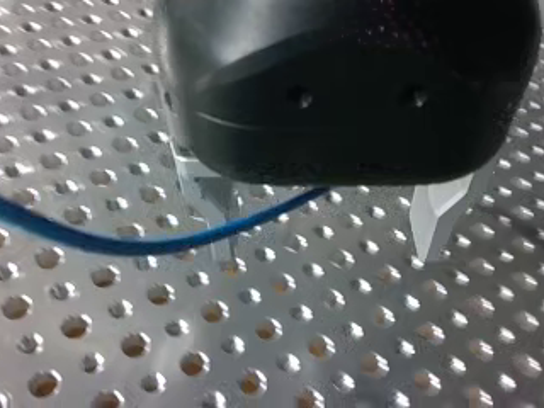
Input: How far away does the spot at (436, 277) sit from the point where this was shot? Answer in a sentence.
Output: The estimated depth of the spot at (436, 277) from the camera is 21.2 cm.
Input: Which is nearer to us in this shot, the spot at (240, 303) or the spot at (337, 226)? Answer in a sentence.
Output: Out of the spot at (240, 303) and the spot at (337, 226), closest to the camera is the spot at (240, 303).
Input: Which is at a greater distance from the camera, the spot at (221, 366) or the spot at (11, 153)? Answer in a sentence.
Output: Of the spot at (221, 366) and the spot at (11, 153), the more remote from the camera is the spot at (11, 153).
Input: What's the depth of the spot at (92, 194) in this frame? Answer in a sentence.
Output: The image puts the spot at (92, 194) at a depth of 20.2 cm.
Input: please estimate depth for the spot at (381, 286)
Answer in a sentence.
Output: From the viewpoint of this photo, the spot at (381, 286) is 20.4 cm away.
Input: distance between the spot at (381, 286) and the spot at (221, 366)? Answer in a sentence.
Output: Going straight from the spot at (381, 286) to the spot at (221, 366) covers 7.2 cm.
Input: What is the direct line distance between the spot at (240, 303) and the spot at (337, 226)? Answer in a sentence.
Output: The straight-line distance between the spot at (240, 303) and the spot at (337, 226) is 5.6 cm.
